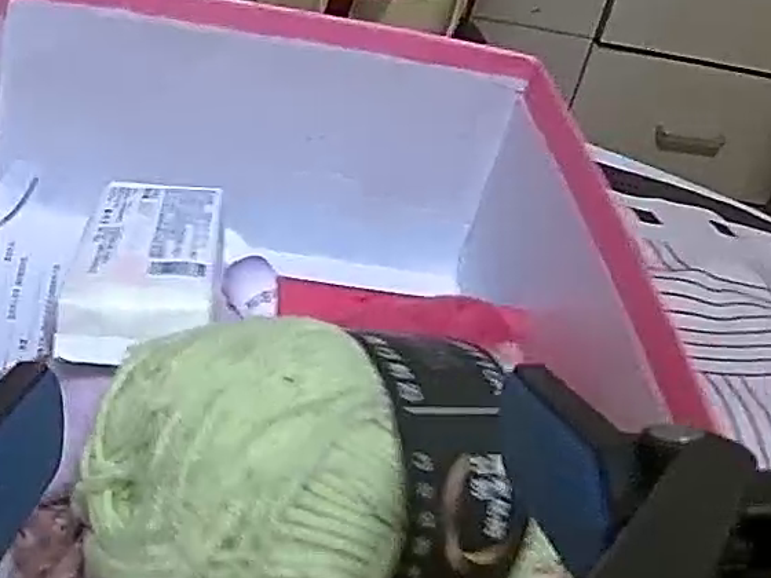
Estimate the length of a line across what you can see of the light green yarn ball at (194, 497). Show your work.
True span ≈ 6.5 cm
Opposite edges: (83, 514), (401, 467)
Span in the image = √((401 − 83)² + (514 − 467)²) = 321 px
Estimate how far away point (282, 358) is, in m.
0.20
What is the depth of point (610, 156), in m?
0.60
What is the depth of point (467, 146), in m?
0.40
